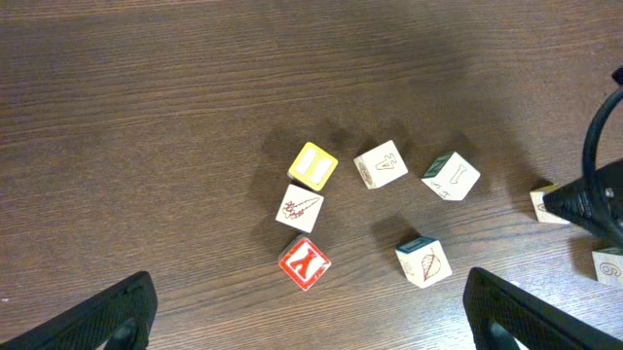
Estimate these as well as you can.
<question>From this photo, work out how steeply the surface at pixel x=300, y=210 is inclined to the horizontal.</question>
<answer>1°</answer>
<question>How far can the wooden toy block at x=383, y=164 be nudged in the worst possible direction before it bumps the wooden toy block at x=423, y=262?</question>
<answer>5 cm</answer>
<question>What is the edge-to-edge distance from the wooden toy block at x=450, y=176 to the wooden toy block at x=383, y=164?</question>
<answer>2 cm</answer>
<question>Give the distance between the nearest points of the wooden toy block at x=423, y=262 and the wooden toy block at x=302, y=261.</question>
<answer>6 cm</answer>
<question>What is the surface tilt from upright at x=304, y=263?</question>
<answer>89°</answer>
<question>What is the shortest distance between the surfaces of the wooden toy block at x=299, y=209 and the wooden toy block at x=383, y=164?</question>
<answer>4 cm</answer>
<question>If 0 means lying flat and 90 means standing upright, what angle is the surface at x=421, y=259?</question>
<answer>1°</answer>
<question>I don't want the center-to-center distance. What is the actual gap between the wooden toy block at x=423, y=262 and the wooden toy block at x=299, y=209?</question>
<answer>8 cm</answer>
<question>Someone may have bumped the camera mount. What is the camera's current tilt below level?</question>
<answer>82°</answer>
